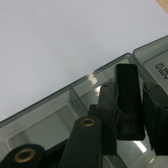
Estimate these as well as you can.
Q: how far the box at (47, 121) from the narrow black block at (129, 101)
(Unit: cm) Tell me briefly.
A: That's roughly 9.7 cm.
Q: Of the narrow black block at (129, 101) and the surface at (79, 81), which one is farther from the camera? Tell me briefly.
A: The farther one is the surface at (79, 81).
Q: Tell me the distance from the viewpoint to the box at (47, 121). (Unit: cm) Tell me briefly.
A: Roughly 16.5 cm from the viewpoint.
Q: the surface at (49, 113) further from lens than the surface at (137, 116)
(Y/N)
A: Y
